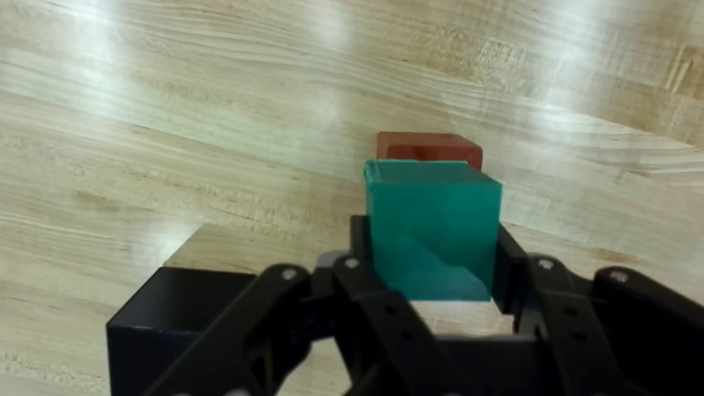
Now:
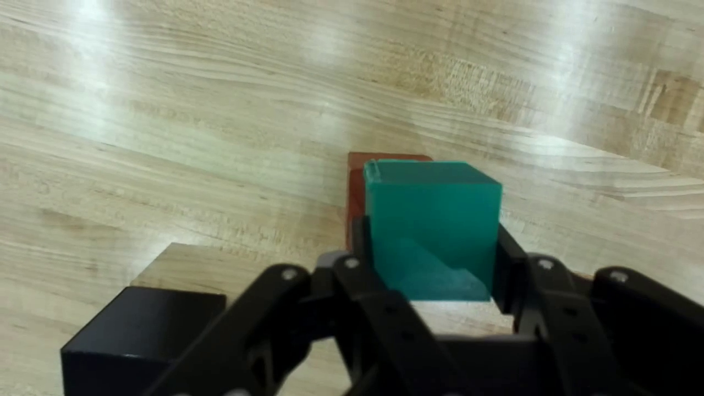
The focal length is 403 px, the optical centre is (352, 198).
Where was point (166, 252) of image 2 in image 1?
[198, 233]
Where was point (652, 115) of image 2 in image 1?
[679, 92]
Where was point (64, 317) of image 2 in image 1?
[99, 298]
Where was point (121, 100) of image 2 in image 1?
[156, 83]
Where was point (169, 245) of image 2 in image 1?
[201, 226]
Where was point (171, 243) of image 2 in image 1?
[204, 224]
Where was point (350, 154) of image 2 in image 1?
[380, 134]
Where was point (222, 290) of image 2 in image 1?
[253, 269]
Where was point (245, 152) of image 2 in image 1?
[277, 133]
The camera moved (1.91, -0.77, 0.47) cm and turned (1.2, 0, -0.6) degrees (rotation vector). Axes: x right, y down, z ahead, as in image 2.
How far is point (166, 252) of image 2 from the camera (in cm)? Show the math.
Same point in image 1: (198, 233)
Lens distortion: small
Corrected for the turn = (198, 233) rotated by (-1.2, 0, 0.6) degrees = (197, 240)
Disparity in x = 197 - 166 = 31 px
Pixels from centre = 197 - 352 = -155 px
Depth = (focal length × move right - pixels from centre × move ahead) / disparity = (403 × 1.91 - (-155) × 0.47) / 31 = (769.73 - (-72.85)) / 31 = 842.58 / 31 = 27.2 cm
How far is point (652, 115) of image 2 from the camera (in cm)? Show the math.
Same point in image 1: (679, 92)
Lens distortion: small
Corrected for the turn = (679, 92) rotated by (-1.2, 0, 0.6) degrees = (678, 104)
Disparity in x = 678 - 652 = 26 px
Pixels from centre = 678 - 352 = 326 px
Depth = (focal length × move right - pixels from centre × move ahead) / disparity = (403 × 1.91 - 326 × 0.47) / 26 = (769.73 - 153.22) / 26 = 616.51 / 26 = 23.7 cm
